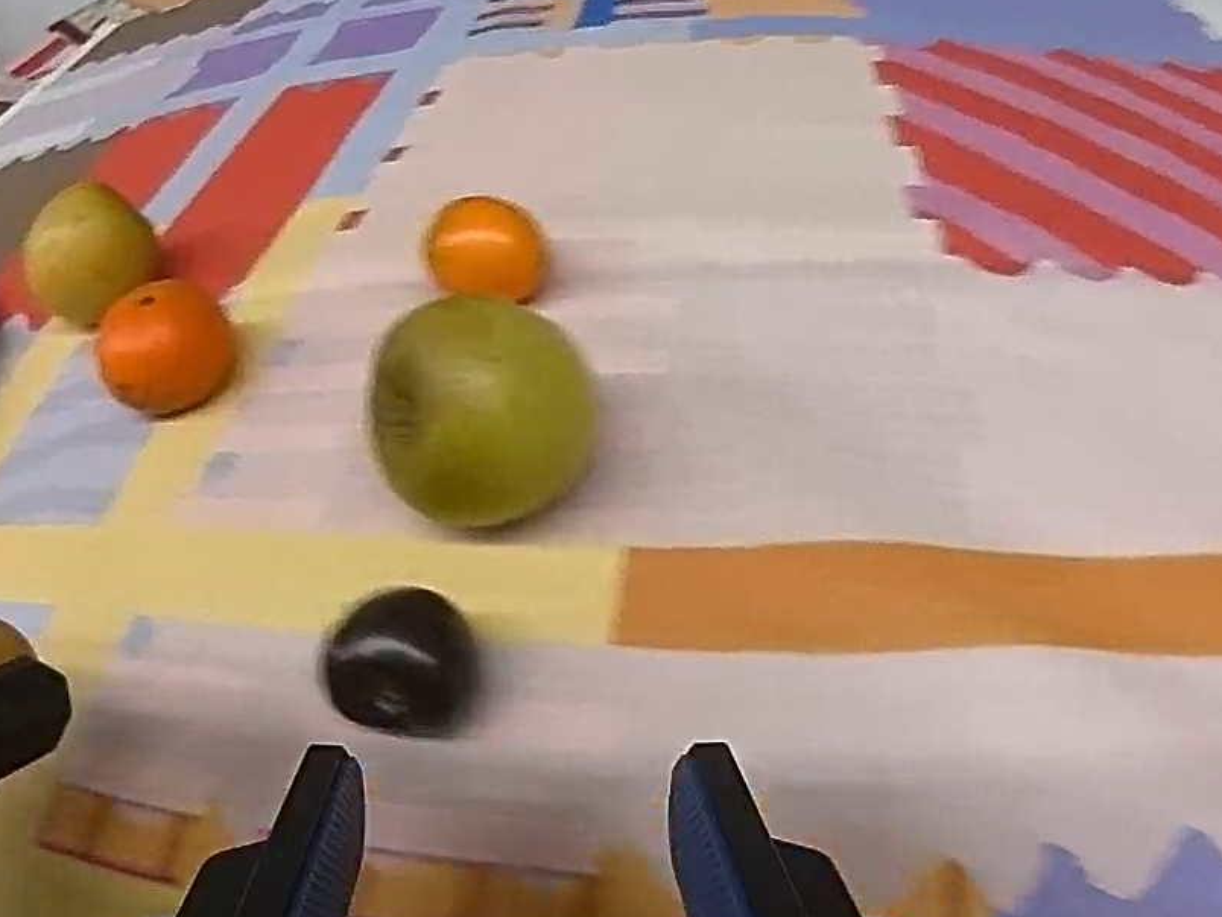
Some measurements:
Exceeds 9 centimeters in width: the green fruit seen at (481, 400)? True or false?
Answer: false
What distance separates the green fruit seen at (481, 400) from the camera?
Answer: 17.7 centimeters
